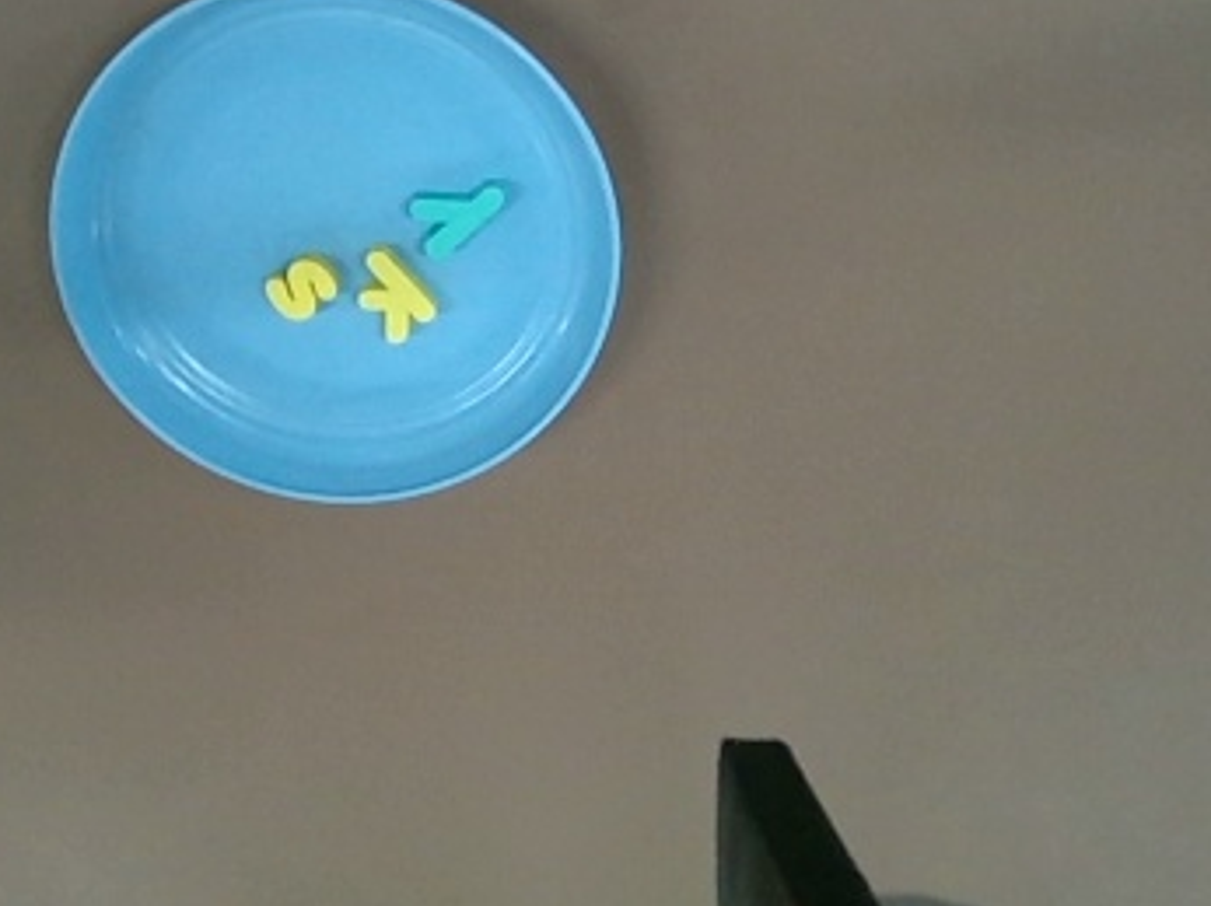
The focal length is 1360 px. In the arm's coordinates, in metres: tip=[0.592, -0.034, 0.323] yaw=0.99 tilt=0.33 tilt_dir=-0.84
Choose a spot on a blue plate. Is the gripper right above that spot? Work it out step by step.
Blue plate: at (302, 117)
Spot straight below the gripper: (459, 65)
Offset right in the image ≈ -0.054 m
Offset up in the image ≈ -0.018 m
Image right, in the arm's axes = (cos(yaw), sin(yaw)) = (cos(0.99), sin(0.99)) = (0.549, 0.836)
Image up, in the arm's axes = (-sin(yaw), cos(yaw)) = (-0.836, 0.549)
Move = offset right * image right + offset up * image up = -0.054 * (0.549, 0.836) + (-0.018) * (-0.836, 0.549) = (-0.015, -0.055) m
Target = tip + move = (0.592, -0.034) + (-0.015, -0.055) = (0.577, -0.089) m
Length of the move = sqrt((-0.015)^2 + (-0.055)^2) = 0.057 m
Lined up (within 0.02 m)? 0.057 >= 0.02, so no
